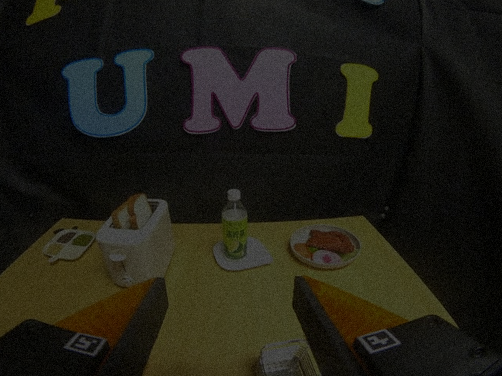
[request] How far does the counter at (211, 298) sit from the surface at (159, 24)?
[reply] Approx. 88.5 cm
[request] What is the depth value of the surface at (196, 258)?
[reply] Approx. 64.5 cm
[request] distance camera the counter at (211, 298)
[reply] Approx. 50.0 cm
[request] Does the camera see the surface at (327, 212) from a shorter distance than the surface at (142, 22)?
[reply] No
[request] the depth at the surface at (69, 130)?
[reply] Approx. 70.0 cm
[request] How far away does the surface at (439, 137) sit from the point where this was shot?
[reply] Approx. 75.2 cm
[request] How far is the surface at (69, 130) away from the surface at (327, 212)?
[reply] Approx. 101.8 cm
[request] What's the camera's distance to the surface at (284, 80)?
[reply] Approx. 72.4 cm
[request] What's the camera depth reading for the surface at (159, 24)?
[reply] Approx. 59.5 cm
